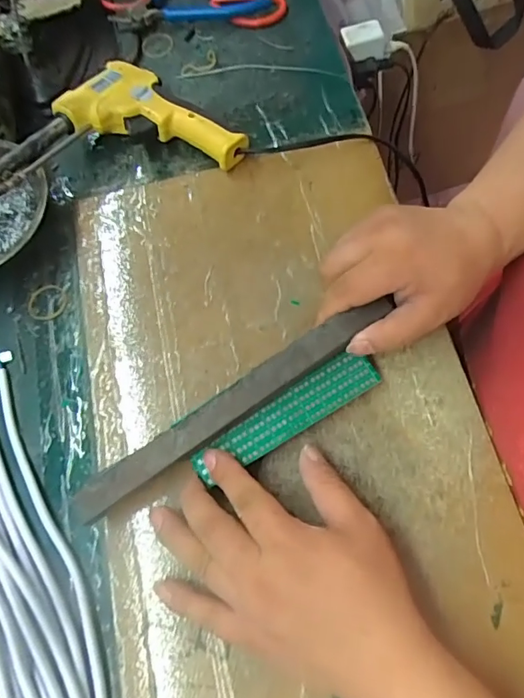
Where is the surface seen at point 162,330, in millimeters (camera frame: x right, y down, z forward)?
(-74, -14, 376)

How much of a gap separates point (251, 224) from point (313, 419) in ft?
0.549

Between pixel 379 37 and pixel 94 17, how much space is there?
0.960 ft

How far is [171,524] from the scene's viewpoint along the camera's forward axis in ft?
1.017

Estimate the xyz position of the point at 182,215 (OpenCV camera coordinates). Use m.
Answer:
(-0.065, -0.110, 0.413)

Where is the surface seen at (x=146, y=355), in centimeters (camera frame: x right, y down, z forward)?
(-8.5, 0.5, 37.3)

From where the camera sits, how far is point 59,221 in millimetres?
427

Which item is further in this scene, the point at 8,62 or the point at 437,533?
the point at 8,62

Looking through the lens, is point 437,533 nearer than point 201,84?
Yes

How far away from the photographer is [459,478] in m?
0.324

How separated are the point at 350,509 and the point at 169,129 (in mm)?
334

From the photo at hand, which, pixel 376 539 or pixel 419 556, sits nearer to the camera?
pixel 376 539

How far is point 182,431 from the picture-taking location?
1.044 ft

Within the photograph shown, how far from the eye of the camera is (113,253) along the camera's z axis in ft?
1.320

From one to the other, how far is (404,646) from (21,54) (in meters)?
0.517

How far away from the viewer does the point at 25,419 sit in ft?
1.222

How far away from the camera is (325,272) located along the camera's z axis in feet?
1.105

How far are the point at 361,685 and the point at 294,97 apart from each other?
0.437 metres

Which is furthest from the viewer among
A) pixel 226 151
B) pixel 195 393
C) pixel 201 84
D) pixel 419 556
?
pixel 201 84

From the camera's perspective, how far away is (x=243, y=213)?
0.408 meters

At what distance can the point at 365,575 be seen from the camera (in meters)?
0.257

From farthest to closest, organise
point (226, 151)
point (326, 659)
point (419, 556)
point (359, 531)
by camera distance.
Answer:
point (226, 151) > point (419, 556) > point (359, 531) > point (326, 659)

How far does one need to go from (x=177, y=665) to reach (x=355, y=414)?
18.8cm
